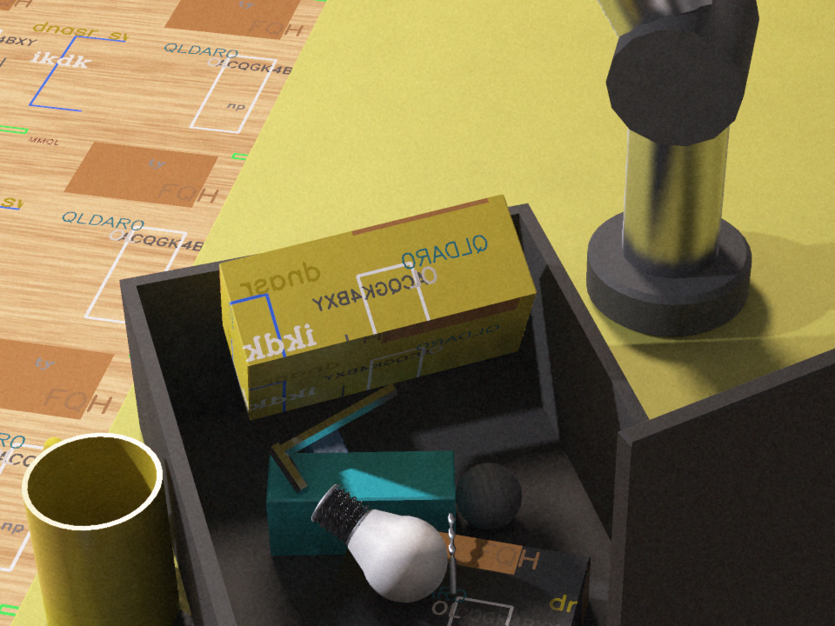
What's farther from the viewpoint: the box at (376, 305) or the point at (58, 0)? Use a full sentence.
Comparing the point at (58, 0) and the box at (376, 305), the more distant object is the point at (58, 0).
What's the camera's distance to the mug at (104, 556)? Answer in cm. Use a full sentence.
The image puts the mug at (104, 556) at a depth of 114 centimeters.
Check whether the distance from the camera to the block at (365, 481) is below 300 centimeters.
Yep.
